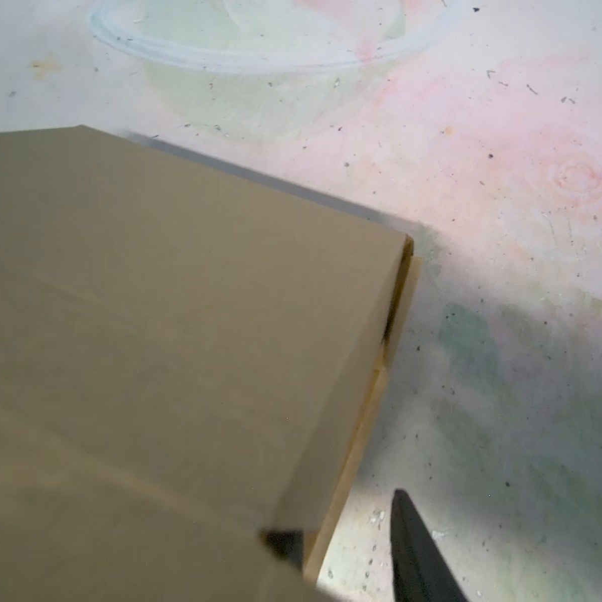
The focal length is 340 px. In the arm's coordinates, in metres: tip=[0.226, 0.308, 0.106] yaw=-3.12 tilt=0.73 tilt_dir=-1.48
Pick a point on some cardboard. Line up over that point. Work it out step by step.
Cardboard: at (27, 268)
Going straight down, the gripper lands at: (349, 462)
Offset right in the image ≈ -0.082 m
Offset up in the image ≈ 0.060 m
Image right, in the arm's axes = (cos(yaw), sin(yaw)) = (cos(-3.12), sin(-3.12)) = (-1.000, -0.022)
Image up, in the arm's axes = (-sin(yaw), cos(yaw)) = (0.022, -1.000)
Move = offset right × image right + offset up × image up = -0.082 × (-1.000, -0.022) + 0.060 × (0.022, -1.000) = (0.083, -0.058) m
Goal = tip + move = (0.226, 0.308) + (0.083, -0.058) = (0.309, 0.250) m
Length of the move = √(0.083² + (-0.058)²) = 0.101 m
Already lined up (within 0.02 m)? 0.101 ≥ 0.02, so no
